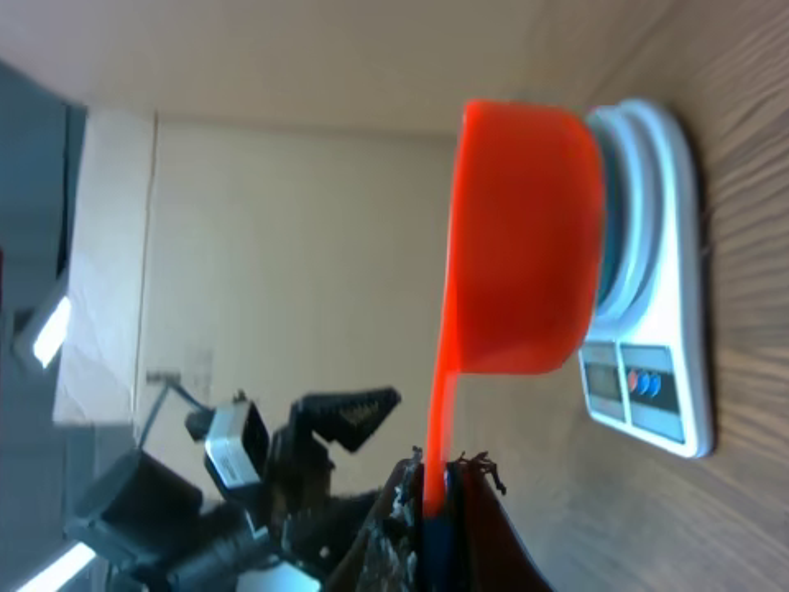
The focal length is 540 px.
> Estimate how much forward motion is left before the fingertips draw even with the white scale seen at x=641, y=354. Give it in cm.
21.4
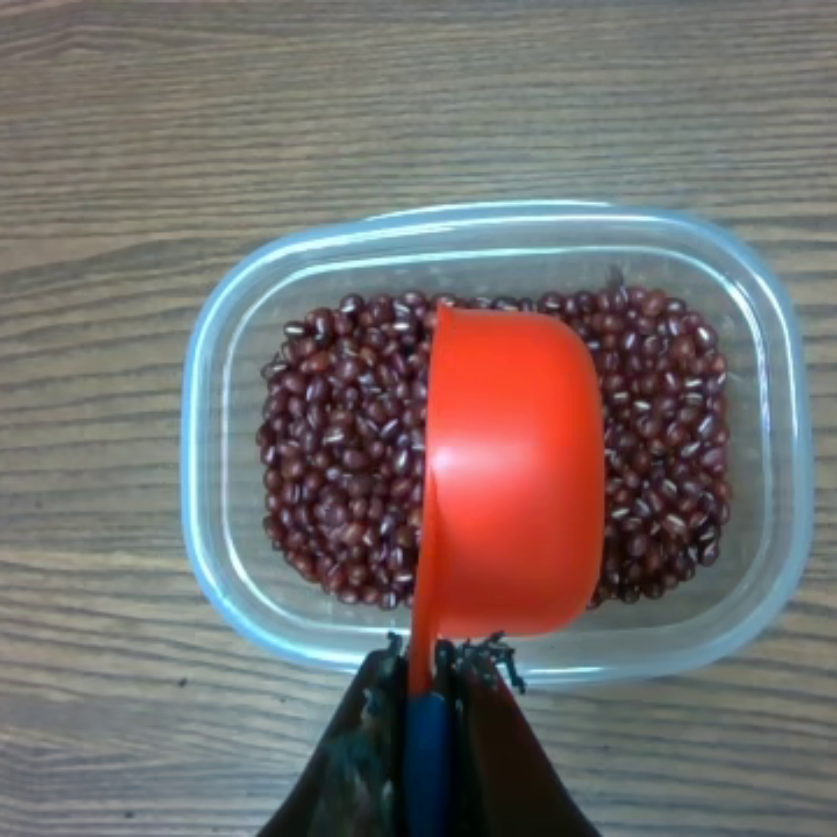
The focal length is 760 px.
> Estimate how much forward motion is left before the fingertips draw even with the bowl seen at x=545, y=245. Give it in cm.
12.8
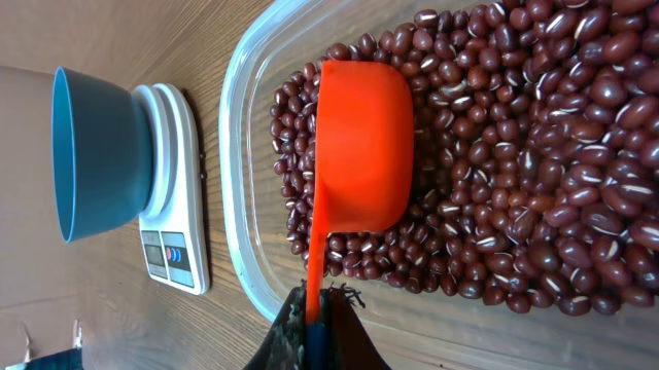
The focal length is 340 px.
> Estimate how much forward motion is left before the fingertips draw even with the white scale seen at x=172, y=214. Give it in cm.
21.6
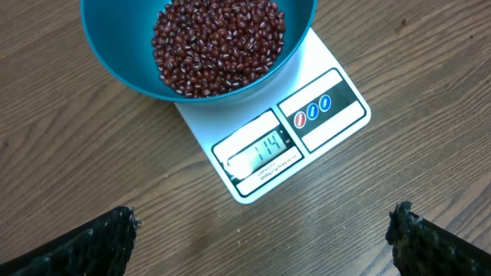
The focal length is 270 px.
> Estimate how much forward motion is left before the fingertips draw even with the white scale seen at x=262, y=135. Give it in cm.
15.0
